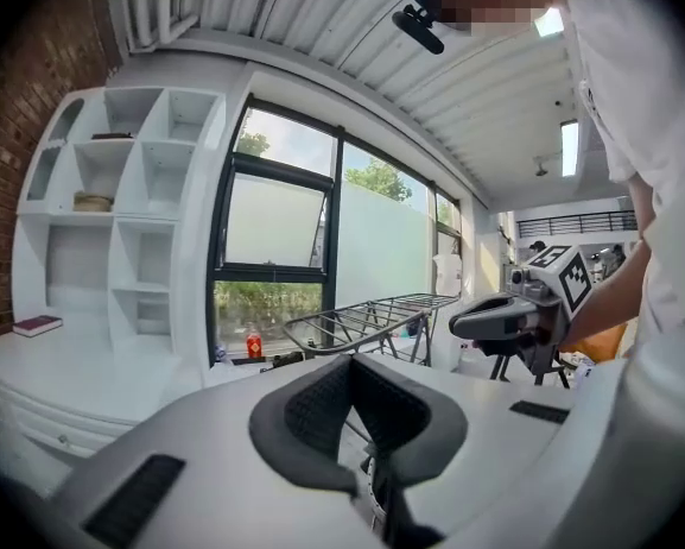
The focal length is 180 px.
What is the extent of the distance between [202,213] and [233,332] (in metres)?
0.89

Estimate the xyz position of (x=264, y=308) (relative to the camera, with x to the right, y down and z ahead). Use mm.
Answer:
(-619, 270, 1352)

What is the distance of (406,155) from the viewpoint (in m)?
1.87

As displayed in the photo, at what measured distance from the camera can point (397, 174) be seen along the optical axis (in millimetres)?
2051

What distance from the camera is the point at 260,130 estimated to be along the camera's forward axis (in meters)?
1.19

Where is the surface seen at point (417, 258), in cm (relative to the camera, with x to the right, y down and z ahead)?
(99.8, -21.1, 227.4)

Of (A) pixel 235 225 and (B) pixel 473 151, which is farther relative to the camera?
(B) pixel 473 151

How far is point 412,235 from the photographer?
2.20m

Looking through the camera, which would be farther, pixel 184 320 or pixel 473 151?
pixel 473 151

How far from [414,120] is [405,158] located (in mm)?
478

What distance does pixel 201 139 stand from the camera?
20.30 inches

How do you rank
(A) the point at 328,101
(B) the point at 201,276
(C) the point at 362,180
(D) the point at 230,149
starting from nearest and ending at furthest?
(B) the point at 201,276, (D) the point at 230,149, (A) the point at 328,101, (C) the point at 362,180

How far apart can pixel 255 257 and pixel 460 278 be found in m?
2.00

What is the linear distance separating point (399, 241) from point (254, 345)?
1828 millimetres

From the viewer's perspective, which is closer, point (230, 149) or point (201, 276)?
point (201, 276)

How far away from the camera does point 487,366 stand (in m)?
1.69

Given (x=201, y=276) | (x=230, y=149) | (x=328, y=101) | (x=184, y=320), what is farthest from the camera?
(x=328, y=101)

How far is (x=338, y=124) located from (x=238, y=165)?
3.529 feet

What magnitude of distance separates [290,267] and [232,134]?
1.11 metres

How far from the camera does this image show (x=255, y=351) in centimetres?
120.1

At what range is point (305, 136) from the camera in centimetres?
139.4

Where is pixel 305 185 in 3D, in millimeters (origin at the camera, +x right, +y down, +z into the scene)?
(-319, -754, 1421)

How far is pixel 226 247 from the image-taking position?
118.5 centimetres
